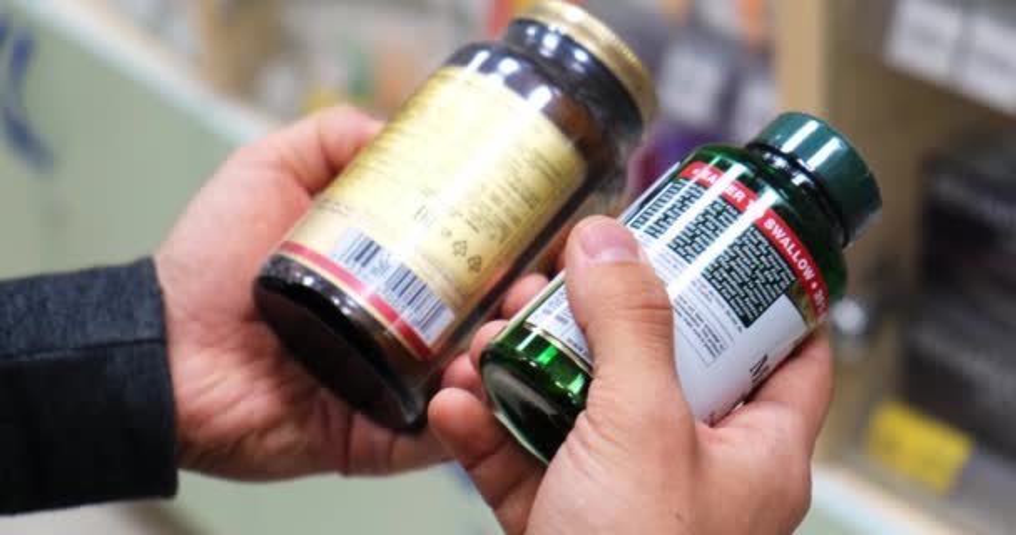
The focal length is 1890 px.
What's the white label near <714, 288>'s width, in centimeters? 6.4 centimeters
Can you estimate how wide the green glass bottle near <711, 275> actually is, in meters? 0.055 meters
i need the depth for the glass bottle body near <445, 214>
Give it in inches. 20.3 inches
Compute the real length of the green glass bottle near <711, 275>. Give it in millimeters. 114 millimeters
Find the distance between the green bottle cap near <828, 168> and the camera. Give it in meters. 0.498 meters
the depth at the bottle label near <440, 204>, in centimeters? 51.5 centimeters
